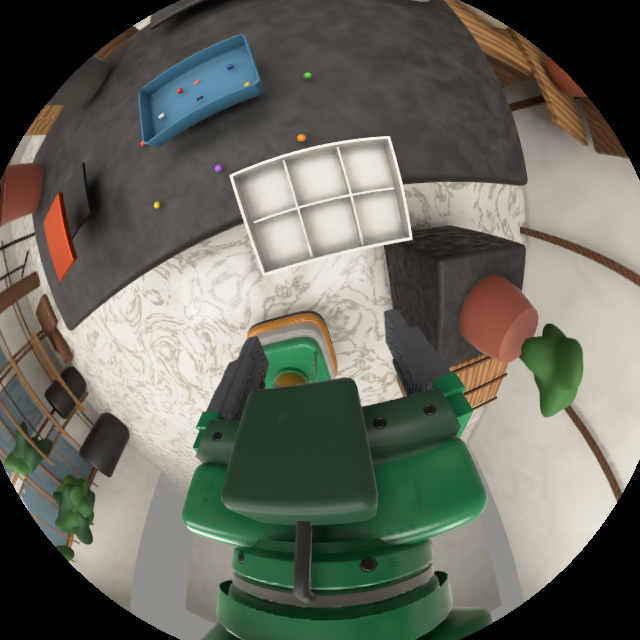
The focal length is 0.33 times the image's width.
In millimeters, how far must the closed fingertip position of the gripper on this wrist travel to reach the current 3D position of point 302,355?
818

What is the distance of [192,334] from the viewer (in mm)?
1233

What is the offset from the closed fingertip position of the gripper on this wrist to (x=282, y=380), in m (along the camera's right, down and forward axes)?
(-0.173, 0.261, 0.764)

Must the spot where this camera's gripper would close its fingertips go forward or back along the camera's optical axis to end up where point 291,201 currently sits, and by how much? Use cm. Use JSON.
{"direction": "forward", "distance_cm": 7.7}

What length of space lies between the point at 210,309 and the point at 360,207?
1.161 metres

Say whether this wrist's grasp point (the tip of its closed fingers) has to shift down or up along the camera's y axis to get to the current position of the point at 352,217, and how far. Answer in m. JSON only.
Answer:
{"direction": "up", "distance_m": 0.147}

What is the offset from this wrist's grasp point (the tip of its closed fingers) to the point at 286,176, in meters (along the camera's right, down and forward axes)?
(-0.044, -0.194, 0.061)

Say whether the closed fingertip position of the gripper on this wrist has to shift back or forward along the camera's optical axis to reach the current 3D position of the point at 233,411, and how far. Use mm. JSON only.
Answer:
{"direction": "back", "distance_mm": 65}

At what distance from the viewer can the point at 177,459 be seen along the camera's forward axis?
2.390 m

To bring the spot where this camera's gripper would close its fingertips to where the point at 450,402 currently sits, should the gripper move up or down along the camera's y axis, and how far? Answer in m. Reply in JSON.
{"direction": "down", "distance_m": 0.019}

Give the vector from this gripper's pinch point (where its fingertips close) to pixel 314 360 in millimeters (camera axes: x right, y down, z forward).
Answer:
(-26, 163, 752)

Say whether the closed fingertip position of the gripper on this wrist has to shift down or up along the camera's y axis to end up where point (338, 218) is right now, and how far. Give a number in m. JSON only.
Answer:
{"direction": "up", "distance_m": 0.145}

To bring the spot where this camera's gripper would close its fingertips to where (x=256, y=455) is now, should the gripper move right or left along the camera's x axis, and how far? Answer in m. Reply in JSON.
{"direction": "left", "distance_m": 0.016}

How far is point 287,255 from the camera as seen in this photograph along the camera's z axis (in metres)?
0.269

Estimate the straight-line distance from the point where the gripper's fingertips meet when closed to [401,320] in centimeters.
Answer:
6.0

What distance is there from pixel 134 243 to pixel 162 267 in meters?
0.957

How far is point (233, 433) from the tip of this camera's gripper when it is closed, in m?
0.101

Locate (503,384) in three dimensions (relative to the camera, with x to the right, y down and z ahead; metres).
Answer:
(1.910, 0.671, 1.526)

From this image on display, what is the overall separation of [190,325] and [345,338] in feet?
3.320

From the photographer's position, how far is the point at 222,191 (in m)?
0.257
